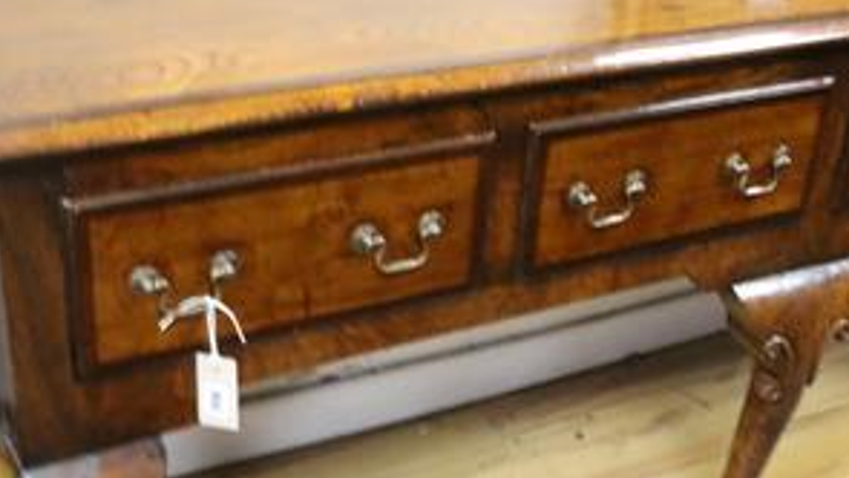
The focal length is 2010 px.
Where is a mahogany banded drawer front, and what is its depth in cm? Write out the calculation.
Pixel: (274, 251)
Edge pixels: (79, 289), (479, 211)
Size in pixels = √((479 - 79)² + (289 - 211)²) = 408 px
Actual size ≈ 39.9 cm
Depth = focal length · actual size / size in pixels = 2010 · 39.9 / 408 = 196.6 cm
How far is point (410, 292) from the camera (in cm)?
208.8
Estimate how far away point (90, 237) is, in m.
1.857
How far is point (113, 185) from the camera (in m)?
1.850
